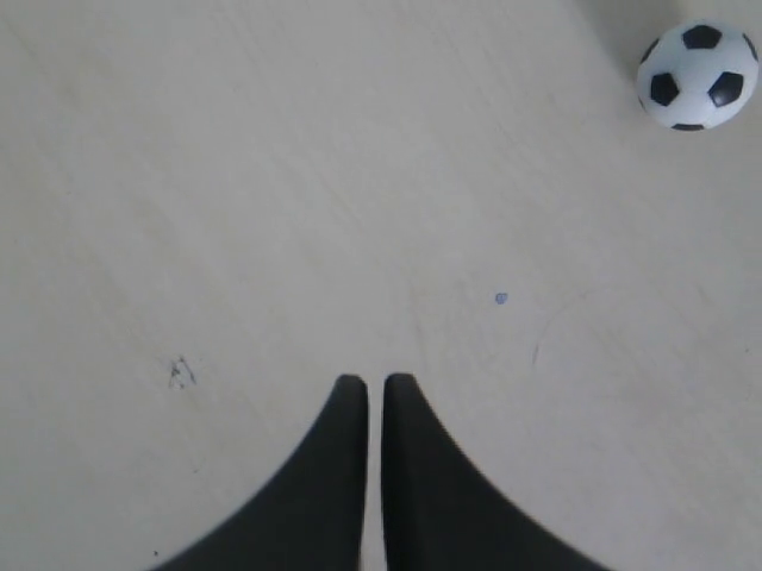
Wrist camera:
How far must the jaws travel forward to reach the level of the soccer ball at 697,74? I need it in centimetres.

About 8.8 centimeters along the axis.

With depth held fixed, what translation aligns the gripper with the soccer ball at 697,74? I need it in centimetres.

I'd say 9.9 centimeters to the right and 6.2 centimeters up.

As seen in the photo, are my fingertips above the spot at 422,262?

No.

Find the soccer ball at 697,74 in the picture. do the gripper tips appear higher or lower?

In the picture, the gripper tips appear lower than the soccer ball at 697,74.

